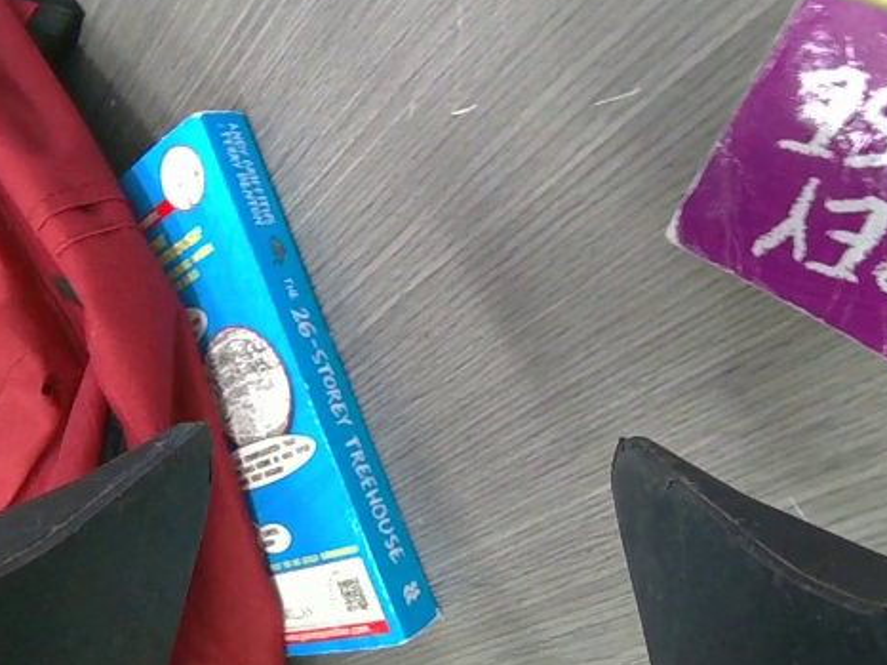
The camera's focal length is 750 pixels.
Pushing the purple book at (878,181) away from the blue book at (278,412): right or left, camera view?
Right.

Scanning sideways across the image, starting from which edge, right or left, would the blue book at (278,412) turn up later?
Right.

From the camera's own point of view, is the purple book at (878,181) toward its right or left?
Right.

